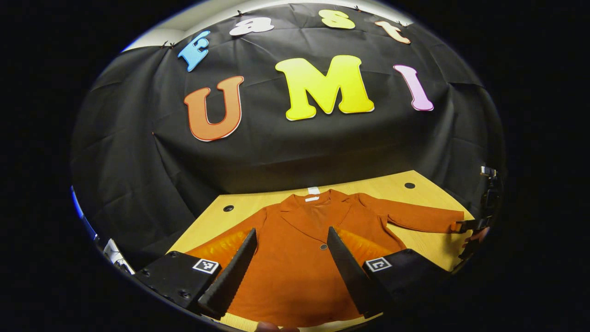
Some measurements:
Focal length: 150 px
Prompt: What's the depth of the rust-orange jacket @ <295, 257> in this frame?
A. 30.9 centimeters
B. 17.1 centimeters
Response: A

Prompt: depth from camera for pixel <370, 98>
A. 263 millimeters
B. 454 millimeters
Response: B

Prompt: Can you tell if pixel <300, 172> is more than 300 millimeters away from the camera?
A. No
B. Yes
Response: B

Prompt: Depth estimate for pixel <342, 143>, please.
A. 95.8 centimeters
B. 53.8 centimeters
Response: B

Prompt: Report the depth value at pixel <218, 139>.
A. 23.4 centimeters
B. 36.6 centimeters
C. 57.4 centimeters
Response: C

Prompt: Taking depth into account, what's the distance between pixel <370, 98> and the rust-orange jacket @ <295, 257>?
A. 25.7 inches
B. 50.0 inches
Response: A

